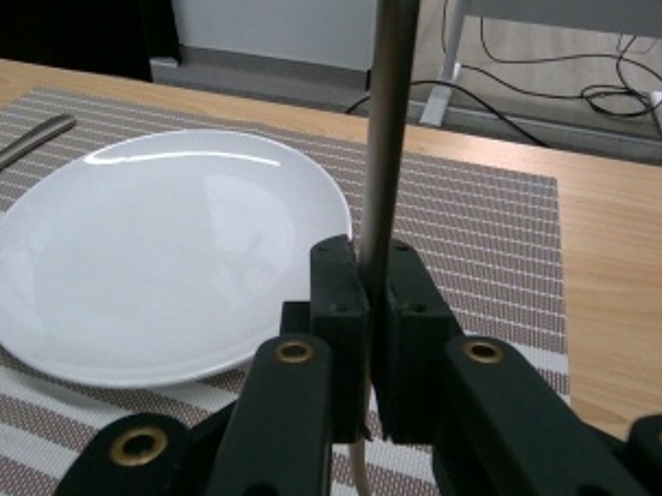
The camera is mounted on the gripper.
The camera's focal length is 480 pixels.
Input: Can you measure the white plate at (162, 250) to the spot at pixel (595, 306)? In cm, please. If something is missing from the image, reply "n/a".
Output: I'd say 24 centimetres.
Input: Does the gap between the lens and the spot at pixel (634, 53) exceed 390 centimetres? Reply YES or NO.
Output: NO
Input: please estimate depth for the spot at pixel (234, 46)
In cm, please.
Output: Depth: 186 centimetres.
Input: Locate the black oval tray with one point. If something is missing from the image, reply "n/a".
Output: n/a
